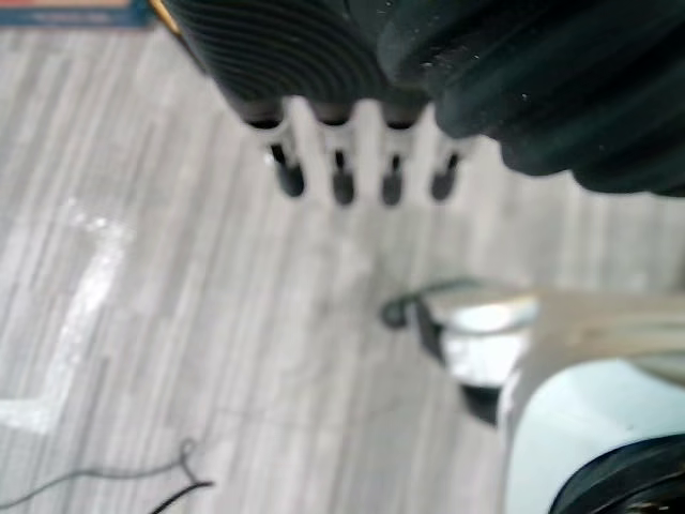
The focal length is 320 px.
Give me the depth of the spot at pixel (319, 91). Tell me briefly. The camera is 8.5cm from the spot at pixel (319, 91).
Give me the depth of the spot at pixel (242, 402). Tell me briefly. The camera is 53.7cm from the spot at pixel (242, 402).
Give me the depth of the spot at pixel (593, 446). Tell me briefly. The camera is 17.6cm from the spot at pixel (593, 446).
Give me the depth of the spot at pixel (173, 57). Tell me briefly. The camera is 63.0cm from the spot at pixel (173, 57).
